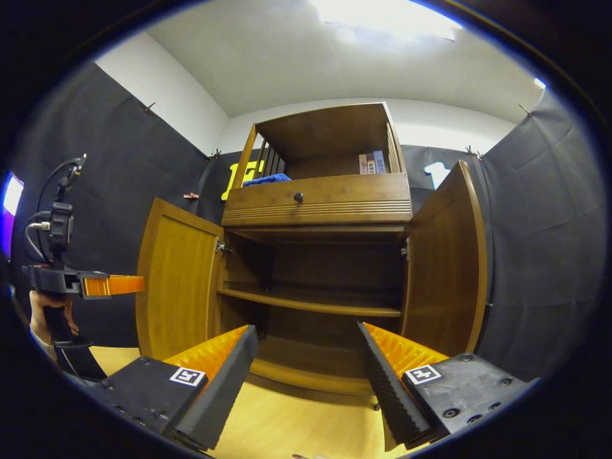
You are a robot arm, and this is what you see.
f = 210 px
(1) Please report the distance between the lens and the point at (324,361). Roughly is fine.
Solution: 66 centimeters from the camera.
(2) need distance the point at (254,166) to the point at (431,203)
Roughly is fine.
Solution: It's about 121 centimeters.
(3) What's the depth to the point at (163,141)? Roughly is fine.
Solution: Approximately 99 centimeters.
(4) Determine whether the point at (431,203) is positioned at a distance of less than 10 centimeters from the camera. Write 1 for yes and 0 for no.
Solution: 0
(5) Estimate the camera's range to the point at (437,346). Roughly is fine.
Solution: Depth: 18 centimeters.
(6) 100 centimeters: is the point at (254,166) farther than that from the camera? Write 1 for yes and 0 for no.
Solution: 1
